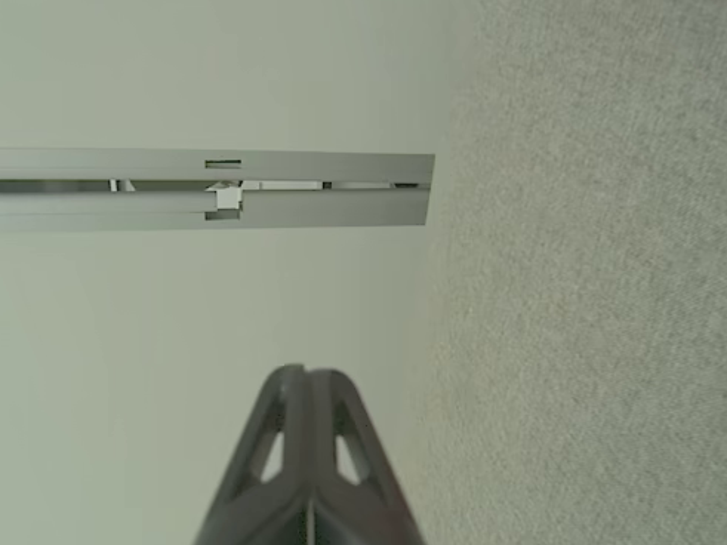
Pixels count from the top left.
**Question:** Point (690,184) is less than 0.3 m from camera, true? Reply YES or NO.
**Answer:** YES

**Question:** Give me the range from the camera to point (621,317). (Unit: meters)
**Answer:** About 0.221 m

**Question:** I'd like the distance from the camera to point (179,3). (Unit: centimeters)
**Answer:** About 55.1 cm

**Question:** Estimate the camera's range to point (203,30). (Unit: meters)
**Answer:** About 0.564 m

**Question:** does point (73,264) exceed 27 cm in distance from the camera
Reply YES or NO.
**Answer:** YES

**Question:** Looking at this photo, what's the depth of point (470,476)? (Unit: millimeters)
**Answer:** About 343 mm

